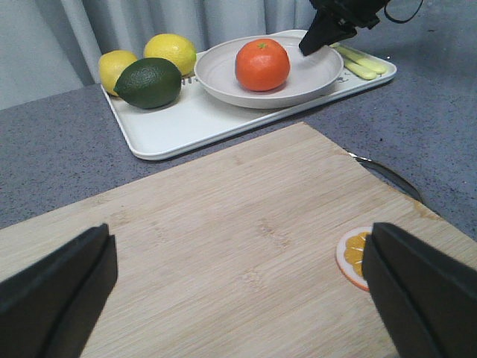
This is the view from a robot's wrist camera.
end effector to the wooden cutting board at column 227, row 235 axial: 15.3 cm
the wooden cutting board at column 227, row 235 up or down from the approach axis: down
